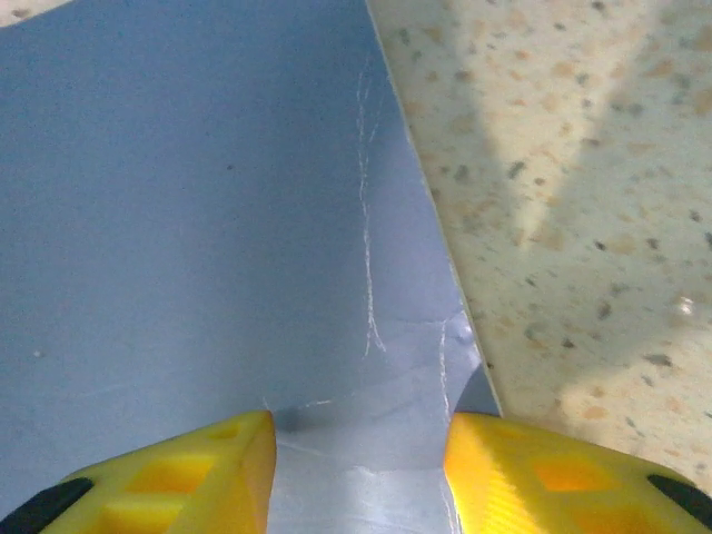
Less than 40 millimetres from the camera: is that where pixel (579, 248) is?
no
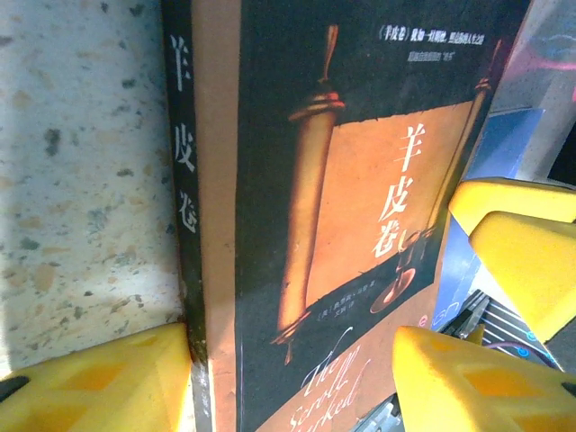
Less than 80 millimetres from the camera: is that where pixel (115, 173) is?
yes
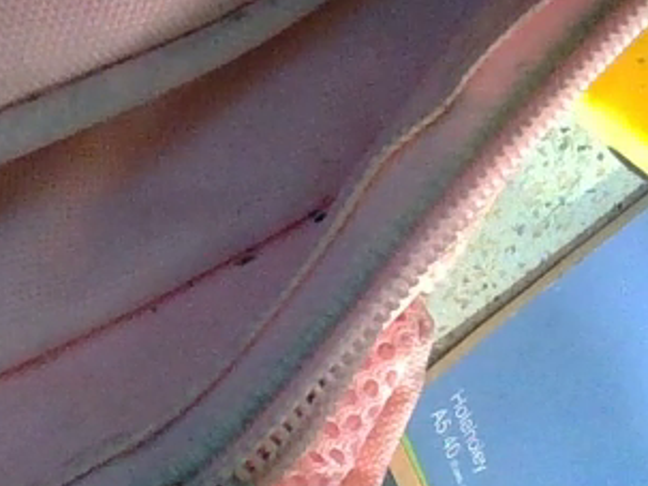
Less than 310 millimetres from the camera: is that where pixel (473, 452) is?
yes
